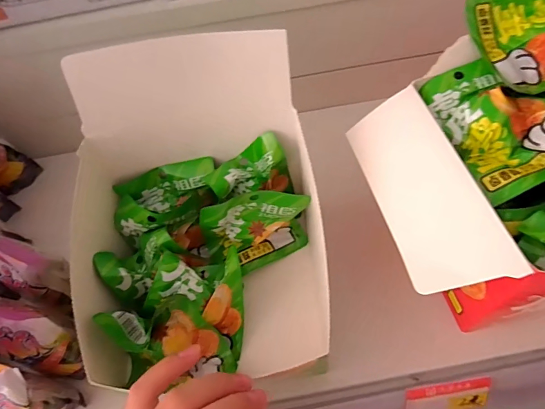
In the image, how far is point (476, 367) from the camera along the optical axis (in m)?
0.324

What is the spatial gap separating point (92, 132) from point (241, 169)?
12.0 cm

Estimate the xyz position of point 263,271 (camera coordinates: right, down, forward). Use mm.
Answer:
(-8, 62, 368)

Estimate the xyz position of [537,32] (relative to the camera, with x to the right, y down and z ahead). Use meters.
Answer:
(0.195, -0.127, 0.289)

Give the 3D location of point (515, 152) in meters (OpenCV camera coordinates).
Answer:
(0.171, -0.037, 0.277)

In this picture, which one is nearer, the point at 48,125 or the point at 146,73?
the point at 146,73

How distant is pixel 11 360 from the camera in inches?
11.36

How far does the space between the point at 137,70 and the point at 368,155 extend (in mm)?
185

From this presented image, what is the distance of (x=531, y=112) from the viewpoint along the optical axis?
11.26 inches

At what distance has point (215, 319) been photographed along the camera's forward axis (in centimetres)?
32.0

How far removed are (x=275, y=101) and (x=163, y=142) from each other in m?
0.109

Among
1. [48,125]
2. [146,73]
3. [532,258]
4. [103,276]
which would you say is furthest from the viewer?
[48,125]

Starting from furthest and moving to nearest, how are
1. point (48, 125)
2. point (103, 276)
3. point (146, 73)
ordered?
point (48, 125)
point (103, 276)
point (146, 73)

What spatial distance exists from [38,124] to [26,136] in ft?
0.064

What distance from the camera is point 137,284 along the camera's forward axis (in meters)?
0.328

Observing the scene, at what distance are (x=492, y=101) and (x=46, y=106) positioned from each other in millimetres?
410

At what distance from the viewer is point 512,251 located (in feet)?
0.759

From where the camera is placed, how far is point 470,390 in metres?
0.322

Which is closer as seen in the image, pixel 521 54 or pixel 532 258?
pixel 532 258

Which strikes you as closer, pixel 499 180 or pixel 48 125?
pixel 499 180

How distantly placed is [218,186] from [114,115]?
0.095m

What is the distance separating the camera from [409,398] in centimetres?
31.7

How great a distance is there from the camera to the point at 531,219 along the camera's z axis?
0.804ft
